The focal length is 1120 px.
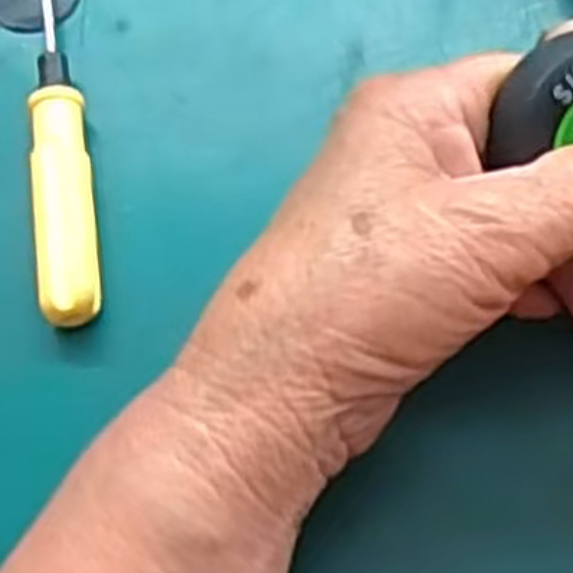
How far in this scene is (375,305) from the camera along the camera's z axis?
0.217 meters

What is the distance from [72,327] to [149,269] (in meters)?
0.025

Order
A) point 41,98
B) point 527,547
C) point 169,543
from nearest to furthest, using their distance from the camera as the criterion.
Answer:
point 169,543 < point 527,547 < point 41,98

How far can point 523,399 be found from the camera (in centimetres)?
27.8

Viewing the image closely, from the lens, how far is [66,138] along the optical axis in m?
0.307

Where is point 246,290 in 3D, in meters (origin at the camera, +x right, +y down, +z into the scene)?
(-0.008, 0.001, 0.226)

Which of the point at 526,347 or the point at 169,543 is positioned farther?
the point at 526,347

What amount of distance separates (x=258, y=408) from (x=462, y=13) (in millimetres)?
163

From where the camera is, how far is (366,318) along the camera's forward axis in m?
0.217

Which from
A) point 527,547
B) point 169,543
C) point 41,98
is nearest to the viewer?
point 169,543

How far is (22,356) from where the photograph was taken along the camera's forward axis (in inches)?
11.86

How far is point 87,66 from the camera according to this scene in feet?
1.086

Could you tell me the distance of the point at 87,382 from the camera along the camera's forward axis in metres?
0.300

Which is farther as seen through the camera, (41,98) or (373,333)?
(41,98)

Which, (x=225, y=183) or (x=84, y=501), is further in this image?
(x=225, y=183)

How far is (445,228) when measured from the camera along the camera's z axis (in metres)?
0.219

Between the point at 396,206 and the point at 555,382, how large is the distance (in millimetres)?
82

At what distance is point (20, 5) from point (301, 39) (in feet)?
0.283

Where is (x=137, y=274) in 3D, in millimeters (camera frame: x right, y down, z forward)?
(-40, -4, 308)

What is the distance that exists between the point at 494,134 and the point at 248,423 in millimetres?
88

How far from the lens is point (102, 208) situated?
31.5cm

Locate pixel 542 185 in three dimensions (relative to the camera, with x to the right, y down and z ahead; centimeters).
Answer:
(5.3, -2.1, 22.7)

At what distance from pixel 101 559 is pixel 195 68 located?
16.1cm
